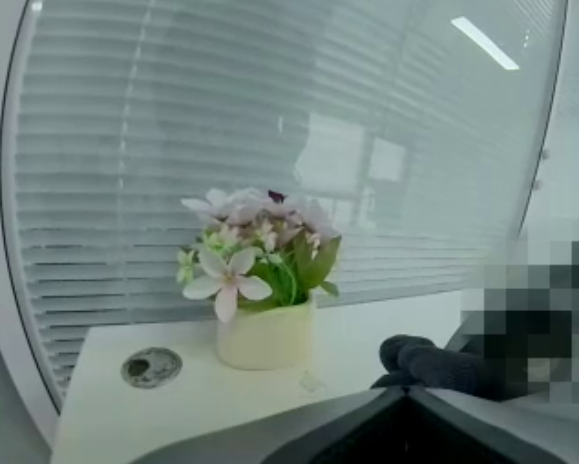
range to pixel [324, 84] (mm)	391
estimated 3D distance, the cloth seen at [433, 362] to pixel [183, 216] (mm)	360
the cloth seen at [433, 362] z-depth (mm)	119
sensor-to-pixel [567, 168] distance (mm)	602
